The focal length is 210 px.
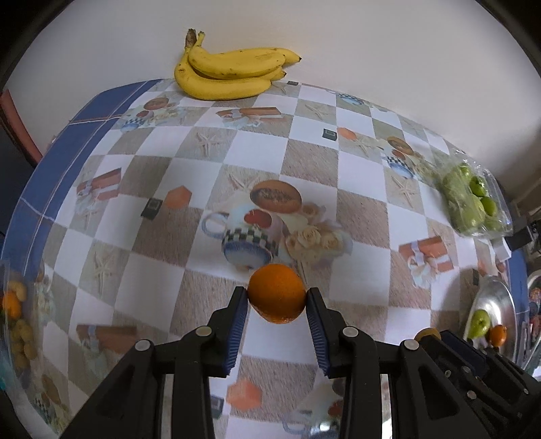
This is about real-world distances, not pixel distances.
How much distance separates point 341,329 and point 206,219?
15.8cm

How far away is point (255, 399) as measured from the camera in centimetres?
13.5

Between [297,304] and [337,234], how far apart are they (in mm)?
109

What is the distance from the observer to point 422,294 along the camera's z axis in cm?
18.3

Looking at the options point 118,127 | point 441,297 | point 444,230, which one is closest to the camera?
point 441,297

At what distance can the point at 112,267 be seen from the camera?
0.17m

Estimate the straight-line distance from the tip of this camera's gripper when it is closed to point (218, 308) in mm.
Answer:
63

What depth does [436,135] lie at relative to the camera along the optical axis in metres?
0.31

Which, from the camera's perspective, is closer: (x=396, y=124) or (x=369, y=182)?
(x=369, y=182)

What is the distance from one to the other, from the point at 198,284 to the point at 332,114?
307 mm

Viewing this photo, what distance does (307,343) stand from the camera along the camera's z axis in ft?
0.52

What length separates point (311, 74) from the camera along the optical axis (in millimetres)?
303

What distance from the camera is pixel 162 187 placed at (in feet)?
0.67

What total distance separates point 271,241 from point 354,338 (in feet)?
0.43

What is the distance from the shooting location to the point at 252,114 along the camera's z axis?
0.26 metres

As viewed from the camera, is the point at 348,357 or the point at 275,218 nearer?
the point at 348,357

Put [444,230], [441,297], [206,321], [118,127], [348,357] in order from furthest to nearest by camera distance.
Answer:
[118,127] > [444,230] > [441,297] > [206,321] > [348,357]

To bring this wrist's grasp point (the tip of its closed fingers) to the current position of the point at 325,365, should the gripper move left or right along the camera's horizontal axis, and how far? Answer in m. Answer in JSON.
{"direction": "right", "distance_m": 0.020}

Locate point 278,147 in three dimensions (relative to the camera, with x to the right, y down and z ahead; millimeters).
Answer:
(6, -110, 237)

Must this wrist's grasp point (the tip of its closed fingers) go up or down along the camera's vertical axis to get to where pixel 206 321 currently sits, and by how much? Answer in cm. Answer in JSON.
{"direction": "down", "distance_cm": 3.7}

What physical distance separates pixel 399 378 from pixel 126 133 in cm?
40.2

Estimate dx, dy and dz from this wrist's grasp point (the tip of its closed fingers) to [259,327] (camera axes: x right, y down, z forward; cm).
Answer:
(-1.2, 4.1, 3.1)

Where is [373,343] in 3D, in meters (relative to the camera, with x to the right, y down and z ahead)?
(0.040, 0.043, 0.069)

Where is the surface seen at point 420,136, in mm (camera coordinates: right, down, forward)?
(284, -197, 294)

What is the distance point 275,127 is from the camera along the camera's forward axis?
0.25 meters

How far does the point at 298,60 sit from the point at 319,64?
4.1 cm

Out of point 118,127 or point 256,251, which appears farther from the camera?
point 118,127
